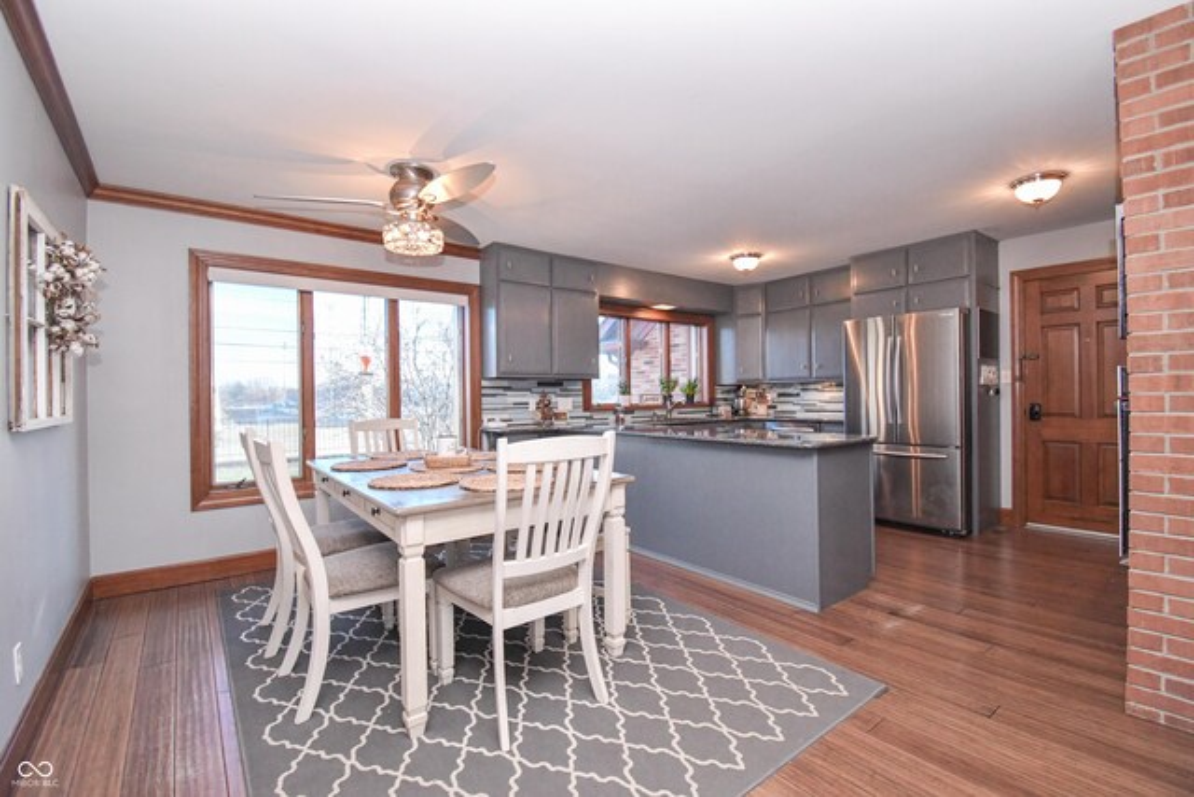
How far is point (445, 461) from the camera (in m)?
2.659
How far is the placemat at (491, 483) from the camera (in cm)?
217.5
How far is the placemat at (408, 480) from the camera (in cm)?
229.7
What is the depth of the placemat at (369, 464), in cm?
277.9
